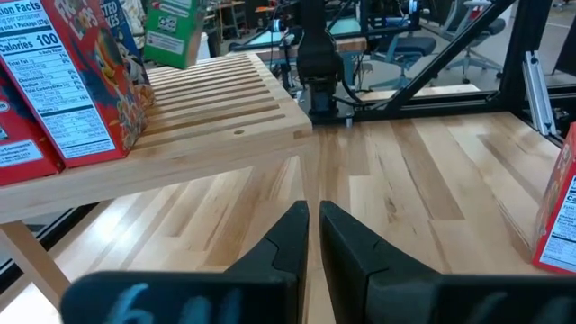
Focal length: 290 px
[request] Tell me how far into the scene the point at (174,211) sits, measured from the camera.
A. 0.43 meters
B. 0.77 meters
[reply] A.
[request] Tell me how far into the scene the point at (76,179) sits, measured from the camera.
A. 0.21 meters
B. 0.11 meters
[reply] A.
[request] Tell me how far into the scene the point at (76,188) sits, measured from the camera.
A. 0.41 meters
B. 0.21 meters
C. 0.81 meters
[reply] B.
[request] Tell me how far into the scene the point at (530,240) sits, measured from the camera.
A. 0.17 meters
B. 0.30 meters
C. 0.54 meters
[reply] B.
[request] Tell me how far into the scene the point at (403,216) sits, measured from the camera.
A. 0.24 meters
B. 0.17 meters
C. 0.52 meters
D. 0.36 meters
[reply] D.
[request] Tell me how far into the scene the point at (221,79) sits, measured from the camera.
A. 0.38 meters
B. 0.16 meters
C. 0.25 meters
D. 0.59 meters
[reply] A.
